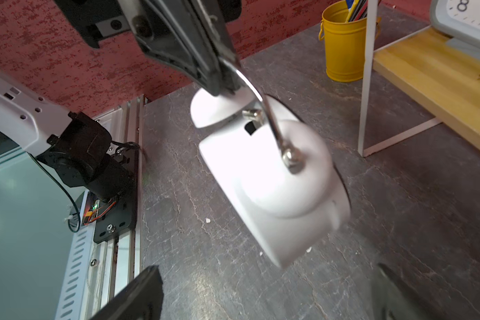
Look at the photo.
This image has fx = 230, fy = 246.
### The yellow pen bucket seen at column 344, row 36: how far in front of the fingers, along the direction the hand points?
1: 792 millimetres
2: 391 millimetres
2

### vertical distance from gripper axis to the yellow pen bucket (tool frame)?
1: down by 73 millimetres
2: up by 73 millimetres
2

### How far sideways must you move the gripper to be aligned with the yellow pen bucket?
1: left by 144 millimetres
2: right by 144 millimetres
2

